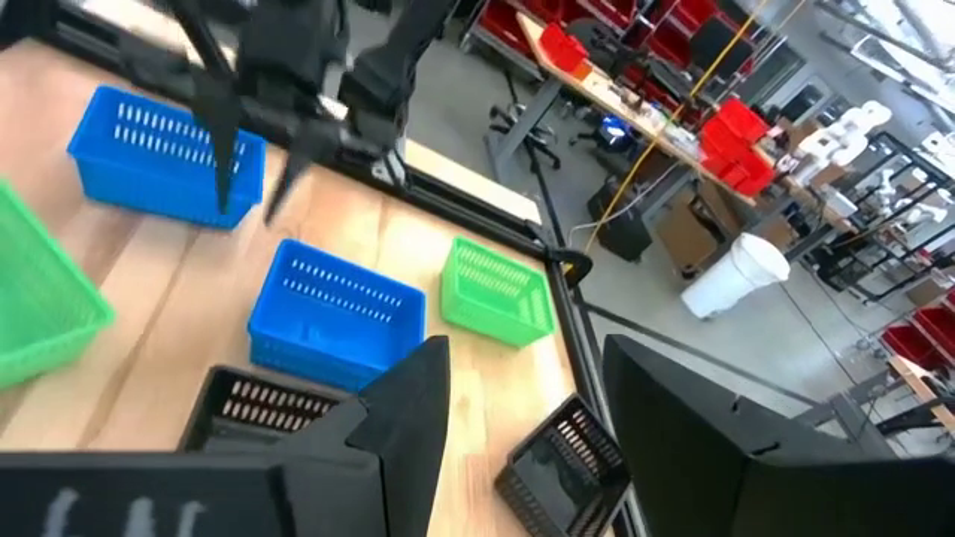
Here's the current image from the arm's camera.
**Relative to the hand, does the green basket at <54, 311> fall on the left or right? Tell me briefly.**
Should be left.

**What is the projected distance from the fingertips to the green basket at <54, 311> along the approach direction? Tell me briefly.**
0.216 metres.

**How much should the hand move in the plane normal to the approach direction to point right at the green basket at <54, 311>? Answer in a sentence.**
The gripper should go 0.313 metres to the left and 0.093 metres down.

